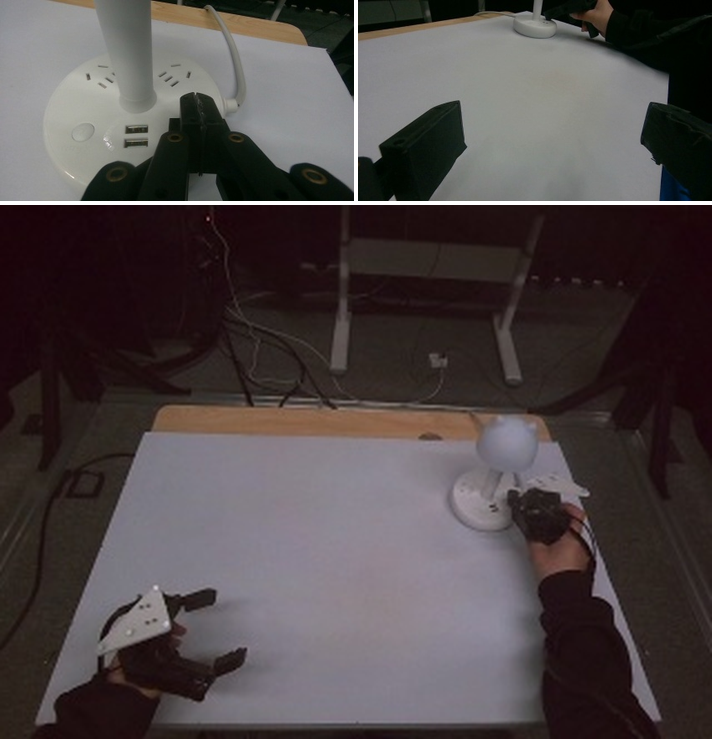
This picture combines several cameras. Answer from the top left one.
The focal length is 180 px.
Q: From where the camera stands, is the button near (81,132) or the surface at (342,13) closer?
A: the button near (81,132)
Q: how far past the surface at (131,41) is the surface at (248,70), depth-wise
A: 111 mm
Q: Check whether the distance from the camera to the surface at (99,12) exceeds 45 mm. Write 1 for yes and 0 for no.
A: 1
